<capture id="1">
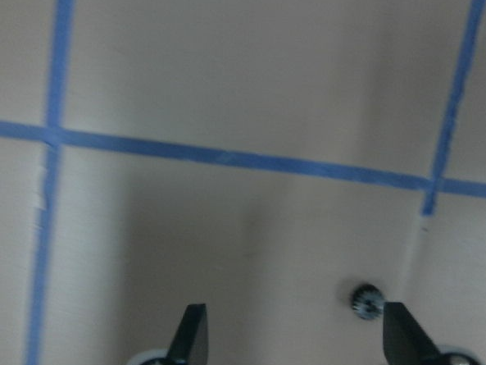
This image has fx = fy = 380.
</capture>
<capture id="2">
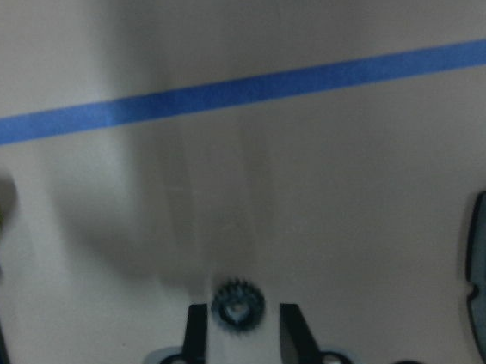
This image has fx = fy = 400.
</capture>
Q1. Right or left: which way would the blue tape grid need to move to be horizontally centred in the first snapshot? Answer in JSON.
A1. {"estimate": "right"}

